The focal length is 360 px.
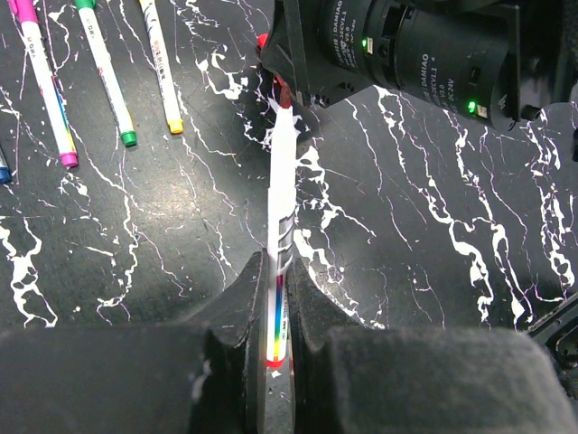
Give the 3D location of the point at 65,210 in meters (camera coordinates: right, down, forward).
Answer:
(-0.149, -0.006, 0.241)

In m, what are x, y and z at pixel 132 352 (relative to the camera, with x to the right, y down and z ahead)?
(-0.014, 0.012, 0.033)

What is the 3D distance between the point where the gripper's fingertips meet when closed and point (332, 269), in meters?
0.153

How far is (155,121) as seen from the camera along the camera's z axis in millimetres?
263

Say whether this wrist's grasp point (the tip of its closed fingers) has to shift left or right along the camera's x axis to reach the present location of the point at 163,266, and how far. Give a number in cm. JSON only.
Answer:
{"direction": "left", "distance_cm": 8.5}

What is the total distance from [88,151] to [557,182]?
0.454 m

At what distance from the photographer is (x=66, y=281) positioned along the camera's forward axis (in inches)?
9.35

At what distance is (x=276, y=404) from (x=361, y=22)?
0.260 m

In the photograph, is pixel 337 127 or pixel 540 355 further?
pixel 337 127

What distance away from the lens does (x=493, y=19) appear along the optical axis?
0.374 feet

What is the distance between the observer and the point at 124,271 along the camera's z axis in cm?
24.8

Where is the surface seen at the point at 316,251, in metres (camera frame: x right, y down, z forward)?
(0.028, 0.027, 0.292)

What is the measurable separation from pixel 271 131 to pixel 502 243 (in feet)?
0.835

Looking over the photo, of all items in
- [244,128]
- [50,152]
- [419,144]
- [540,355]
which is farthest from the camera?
[419,144]

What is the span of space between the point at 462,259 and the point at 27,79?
1.255ft

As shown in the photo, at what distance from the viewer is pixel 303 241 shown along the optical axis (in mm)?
289

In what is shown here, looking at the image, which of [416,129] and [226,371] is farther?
[416,129]

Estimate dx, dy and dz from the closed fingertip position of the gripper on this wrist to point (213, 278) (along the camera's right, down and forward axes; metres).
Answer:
(-0.050, 0.025, 0.117)

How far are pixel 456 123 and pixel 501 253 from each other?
136 mm

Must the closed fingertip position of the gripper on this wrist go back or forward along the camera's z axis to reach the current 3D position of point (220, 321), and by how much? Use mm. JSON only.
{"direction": "back", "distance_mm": 67}

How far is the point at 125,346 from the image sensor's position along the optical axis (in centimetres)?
3.3

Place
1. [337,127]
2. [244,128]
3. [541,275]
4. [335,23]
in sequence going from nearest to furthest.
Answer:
[335,23]
[244,128]
[337,127]
[541,275]

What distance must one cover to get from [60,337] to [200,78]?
27.4cm

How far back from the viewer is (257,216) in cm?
28.0

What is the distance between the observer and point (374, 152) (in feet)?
1.035

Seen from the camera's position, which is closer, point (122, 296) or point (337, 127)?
point (122, 296)

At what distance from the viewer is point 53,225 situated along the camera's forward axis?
0.781 feet
